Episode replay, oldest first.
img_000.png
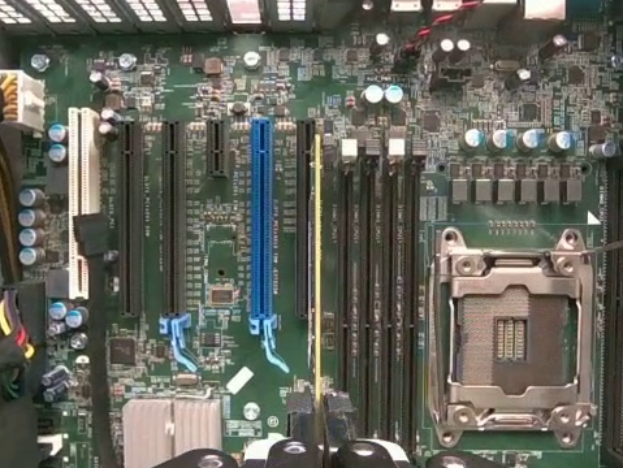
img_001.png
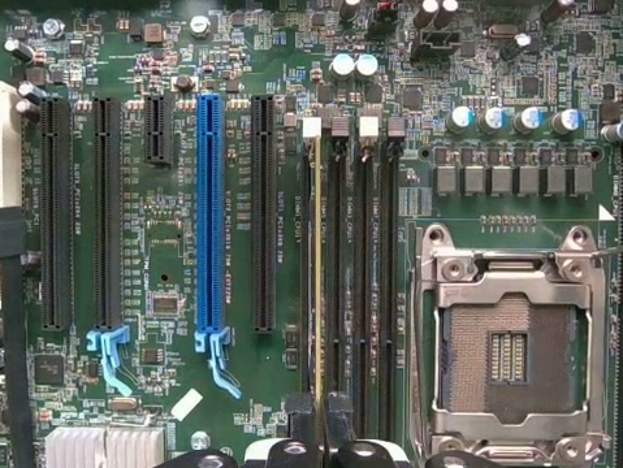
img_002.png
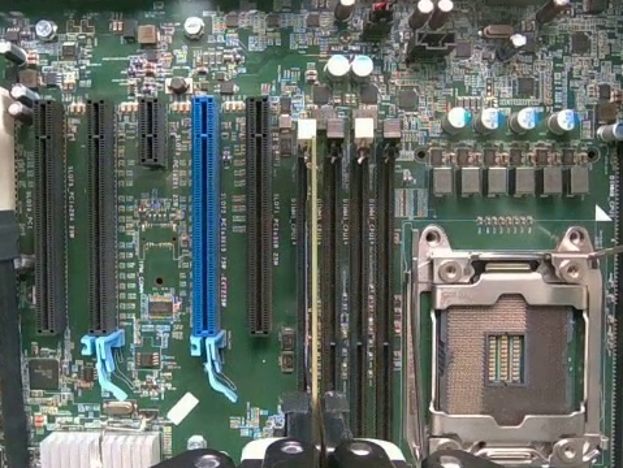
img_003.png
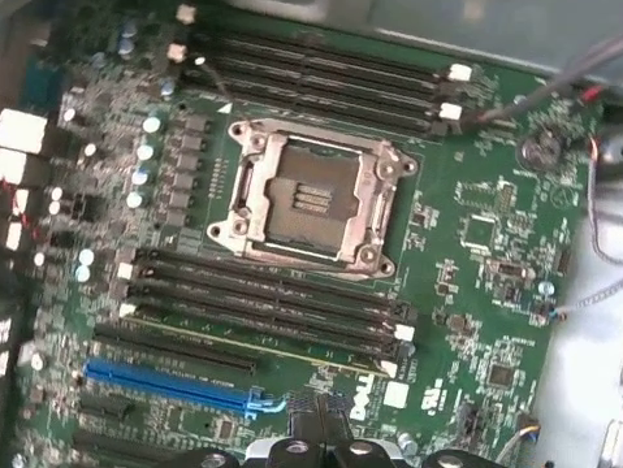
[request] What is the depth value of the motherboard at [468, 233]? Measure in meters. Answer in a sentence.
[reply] Its depth is about 0.282 m.
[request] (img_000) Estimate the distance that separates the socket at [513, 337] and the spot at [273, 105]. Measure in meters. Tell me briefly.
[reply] Approximately 0.155 m.
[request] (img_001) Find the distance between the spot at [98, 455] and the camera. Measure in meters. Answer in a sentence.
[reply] The camera is 0.192 m from the spot at [98, 455].
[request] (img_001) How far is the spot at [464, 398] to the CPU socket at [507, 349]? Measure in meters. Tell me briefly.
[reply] Around 0.025 m.
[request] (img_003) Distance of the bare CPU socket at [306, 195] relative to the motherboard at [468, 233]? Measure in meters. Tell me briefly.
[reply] Around 0.091 m.
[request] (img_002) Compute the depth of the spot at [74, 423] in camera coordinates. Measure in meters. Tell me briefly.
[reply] Approximately 0.199 m.
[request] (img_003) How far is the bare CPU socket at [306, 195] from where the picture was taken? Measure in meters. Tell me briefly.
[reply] Depth: 0.277 m.
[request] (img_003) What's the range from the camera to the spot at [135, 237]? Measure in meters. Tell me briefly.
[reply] Roughly 0.277 m from the viewpoint.
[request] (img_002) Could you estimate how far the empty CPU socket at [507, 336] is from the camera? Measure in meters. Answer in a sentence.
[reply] It's 0.201 m away.
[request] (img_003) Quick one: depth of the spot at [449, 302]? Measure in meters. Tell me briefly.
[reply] 0.283 m or so.
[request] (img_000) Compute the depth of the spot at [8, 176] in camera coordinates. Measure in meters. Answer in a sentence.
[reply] Its depth is about 0.220 m.
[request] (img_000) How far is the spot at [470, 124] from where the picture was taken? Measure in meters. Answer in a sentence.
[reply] I'd estimate 0.242 m.
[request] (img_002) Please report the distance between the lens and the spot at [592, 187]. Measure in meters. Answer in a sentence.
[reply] I'd estimate 0.204 m.
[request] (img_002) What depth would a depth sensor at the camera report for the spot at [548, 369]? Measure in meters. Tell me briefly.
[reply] Approximately 0.202 m.
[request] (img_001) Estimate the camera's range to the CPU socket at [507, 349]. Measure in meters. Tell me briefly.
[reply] 0.202 m, roughly.
